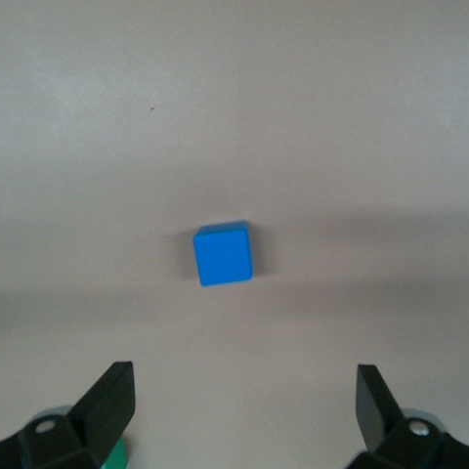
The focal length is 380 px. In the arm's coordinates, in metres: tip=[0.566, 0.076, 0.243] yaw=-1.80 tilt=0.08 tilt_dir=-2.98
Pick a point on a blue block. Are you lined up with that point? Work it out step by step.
Blue block: at (220, 244)
Where the gripper would land: (254, 248)
Offset right in the image ~ -0.030 m
Offset up in the image ~ 0.016 m
Image right, in the arm's axes = (cos(yaw), sin(yaw)) = (cos(-1.80), sin(-1.80)) = (-0.227, -0.974)
Image up, in the arm's axes = (-sin(yaw), cos(yaw)) = (0.974, -0.227)
Move = offset right * image right + offset up * image up = -0.030 * (-0.227, -0.974) + 0.016 * (0.974, -0.227) = (0.022, 0.026) m
Goal = tip + move = (0.566, 0.076) + (0.022, 0.026) = (0.588, 0.102) m
Length of the move = sqrt(0.022**2 + 0.026**2) = 0.034 m
Lined up (within 0.02 m)? 0.034 >= 0.02, so no
